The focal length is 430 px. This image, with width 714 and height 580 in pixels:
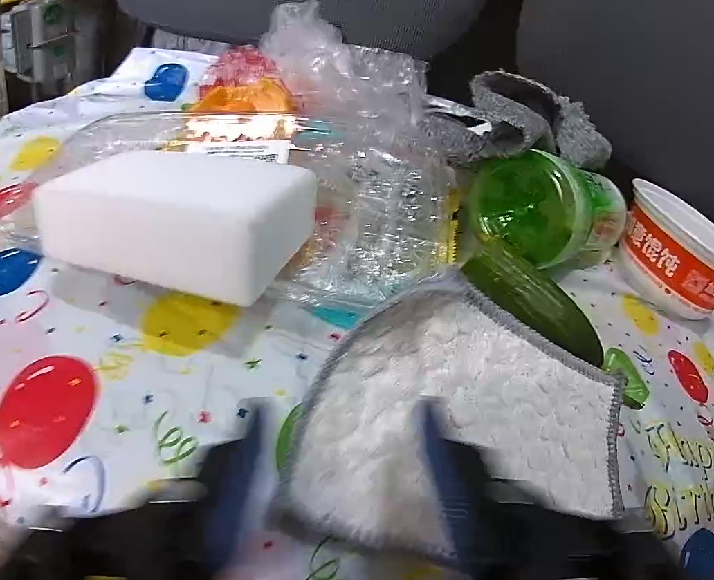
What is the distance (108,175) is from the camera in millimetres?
142

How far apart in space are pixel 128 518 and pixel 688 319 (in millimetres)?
401

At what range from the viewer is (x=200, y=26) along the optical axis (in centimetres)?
34.0

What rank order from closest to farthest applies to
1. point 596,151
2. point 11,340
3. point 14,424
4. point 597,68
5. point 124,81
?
1. point 14,424
2. point 11,340
3. point 596,151
4. point 597,68
5. point 124,81

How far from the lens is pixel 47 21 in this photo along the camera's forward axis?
57.5cm

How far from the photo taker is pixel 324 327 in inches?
6.83

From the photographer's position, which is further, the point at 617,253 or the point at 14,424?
the point at 617,253

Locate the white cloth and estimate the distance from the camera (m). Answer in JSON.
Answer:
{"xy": [481, 406], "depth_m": 0.121}

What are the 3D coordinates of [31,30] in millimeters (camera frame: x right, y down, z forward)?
(-664, -551, 561)

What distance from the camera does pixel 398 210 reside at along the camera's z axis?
215 mm

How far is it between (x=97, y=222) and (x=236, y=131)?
124 mm

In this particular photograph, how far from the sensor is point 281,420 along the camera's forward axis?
0.451 feet

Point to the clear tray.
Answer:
(370, 220)

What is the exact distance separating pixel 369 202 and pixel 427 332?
0.104m

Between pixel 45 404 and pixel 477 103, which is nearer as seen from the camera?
pixel 45 404

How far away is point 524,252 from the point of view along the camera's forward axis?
213 mm

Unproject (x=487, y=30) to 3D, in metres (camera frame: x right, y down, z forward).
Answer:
(0.117, -0.229, 0.314)

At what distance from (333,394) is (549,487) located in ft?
0.243

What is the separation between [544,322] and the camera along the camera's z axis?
18.4 centimetres
